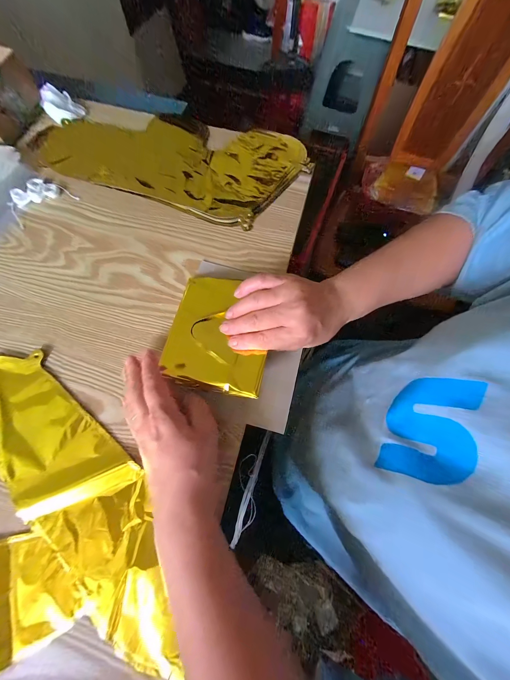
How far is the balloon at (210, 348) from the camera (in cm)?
29.4
